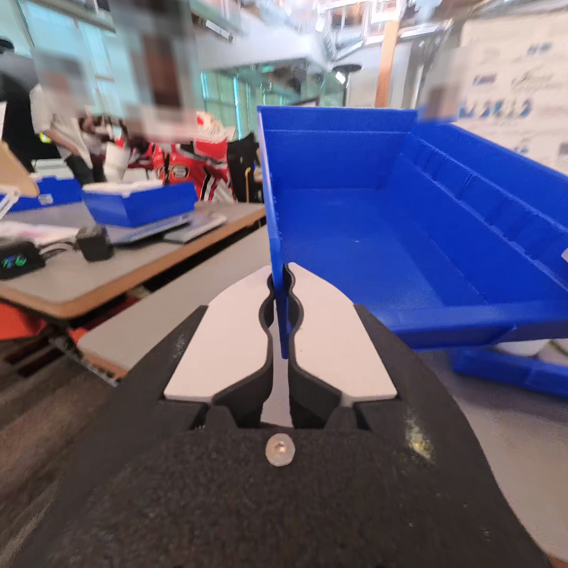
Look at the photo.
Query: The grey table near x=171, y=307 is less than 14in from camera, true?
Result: No
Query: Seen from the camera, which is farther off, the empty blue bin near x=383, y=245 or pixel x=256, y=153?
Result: pixel x=256, y=153
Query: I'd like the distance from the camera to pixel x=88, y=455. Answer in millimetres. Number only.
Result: 52
